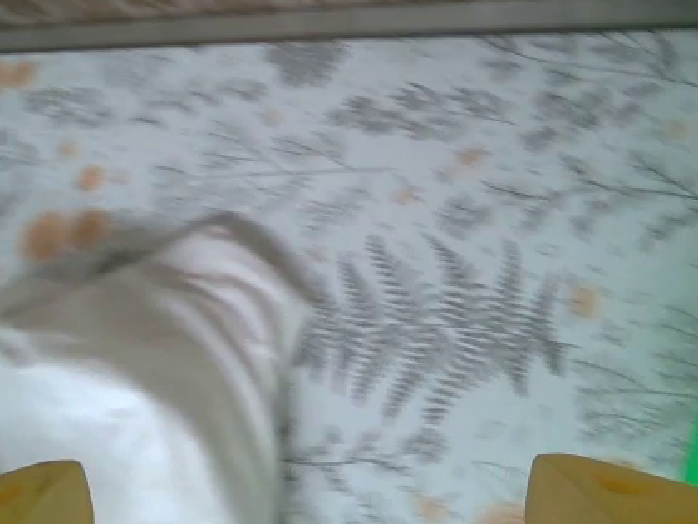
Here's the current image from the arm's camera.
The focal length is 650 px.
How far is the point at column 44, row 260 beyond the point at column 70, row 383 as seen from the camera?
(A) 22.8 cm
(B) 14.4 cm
B
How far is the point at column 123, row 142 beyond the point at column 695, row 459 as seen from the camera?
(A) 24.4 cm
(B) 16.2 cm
A
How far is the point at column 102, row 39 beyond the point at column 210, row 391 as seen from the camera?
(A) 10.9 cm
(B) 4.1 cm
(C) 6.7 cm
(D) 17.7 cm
D
